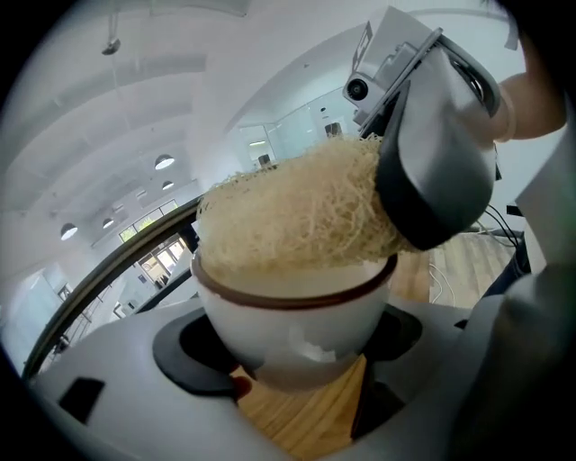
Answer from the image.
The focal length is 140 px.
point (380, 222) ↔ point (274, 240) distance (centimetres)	4.3
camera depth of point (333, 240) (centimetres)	5.0
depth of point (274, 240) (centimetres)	5.2
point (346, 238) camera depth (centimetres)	5.0
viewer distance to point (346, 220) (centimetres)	4.9
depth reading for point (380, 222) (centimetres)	4.8
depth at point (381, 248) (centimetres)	4.9
